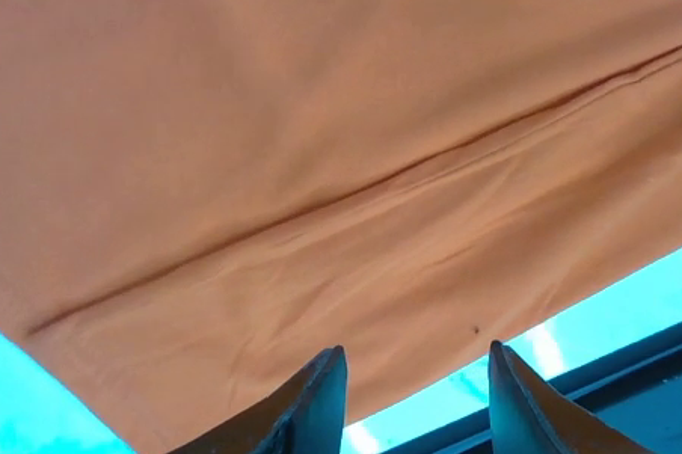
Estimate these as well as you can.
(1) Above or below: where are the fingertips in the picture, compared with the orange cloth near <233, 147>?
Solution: The fingertips appear below the orange cloth near <233, 147> in the picture.
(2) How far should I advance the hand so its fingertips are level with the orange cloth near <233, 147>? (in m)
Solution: I'd say 0.101 meters.
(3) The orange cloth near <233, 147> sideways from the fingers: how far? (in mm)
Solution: It comes to 69 millimeters left.
